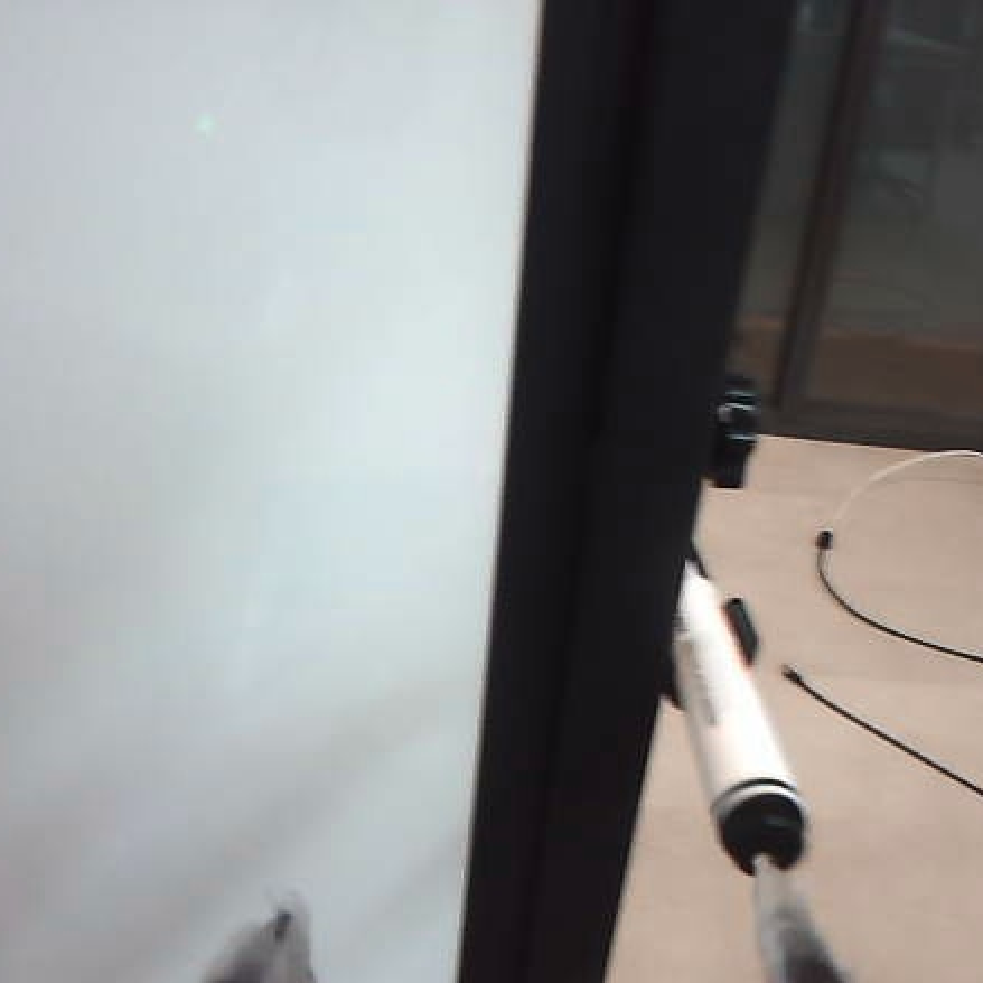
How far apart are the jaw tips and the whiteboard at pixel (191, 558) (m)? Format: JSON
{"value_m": 0.130}
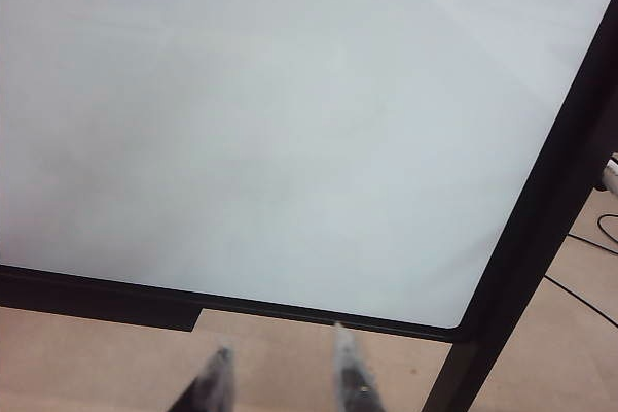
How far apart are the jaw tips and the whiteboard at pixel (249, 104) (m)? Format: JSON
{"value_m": 0.212}
